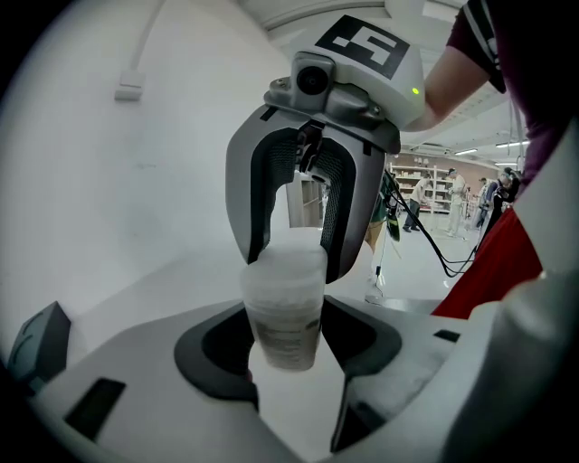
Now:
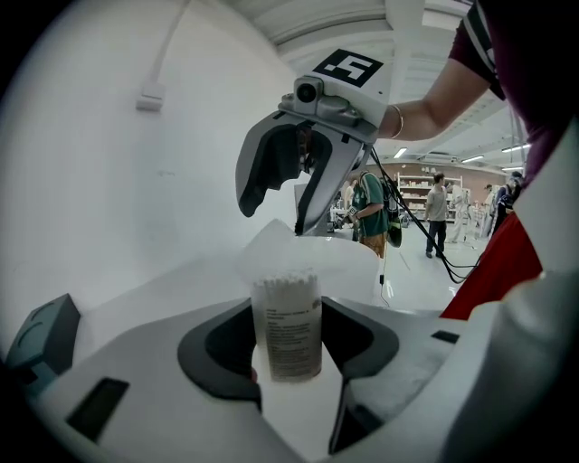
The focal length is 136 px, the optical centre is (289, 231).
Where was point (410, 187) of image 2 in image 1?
[402, 177]
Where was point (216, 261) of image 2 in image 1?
[204, 258]
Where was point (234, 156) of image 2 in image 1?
[220, 146]
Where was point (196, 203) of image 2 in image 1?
[180, 198]
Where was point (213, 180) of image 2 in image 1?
[197, 172]
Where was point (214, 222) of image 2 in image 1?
[201, 217]
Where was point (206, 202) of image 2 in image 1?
[191, 195]
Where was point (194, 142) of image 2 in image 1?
[176, 133]
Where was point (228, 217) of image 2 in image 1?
[215, 211]
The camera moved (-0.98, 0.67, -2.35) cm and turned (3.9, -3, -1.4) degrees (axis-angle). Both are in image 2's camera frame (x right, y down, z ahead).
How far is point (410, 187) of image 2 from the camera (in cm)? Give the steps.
Match in image 1: (402, 177)
Lens distortion: too large to triangulate
Depth by eye ~ 392.1 cm
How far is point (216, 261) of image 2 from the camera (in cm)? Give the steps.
Match in image 1: (204, 258)
Lens distortion: too large to triangulate
Depth by eye ~ 46.2 cm
